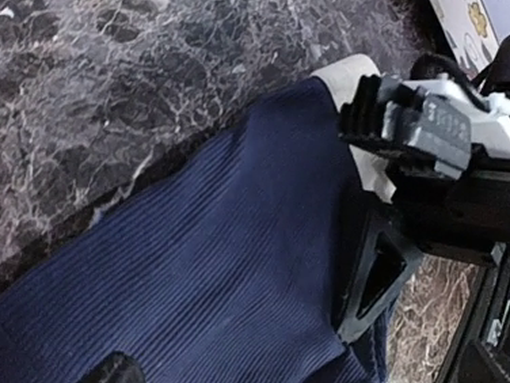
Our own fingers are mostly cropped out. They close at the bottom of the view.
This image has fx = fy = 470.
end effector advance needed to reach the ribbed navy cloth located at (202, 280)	71 millimetres
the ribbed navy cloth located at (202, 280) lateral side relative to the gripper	left
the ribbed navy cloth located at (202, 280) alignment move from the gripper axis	38 millimetres left and 36 millimetres down
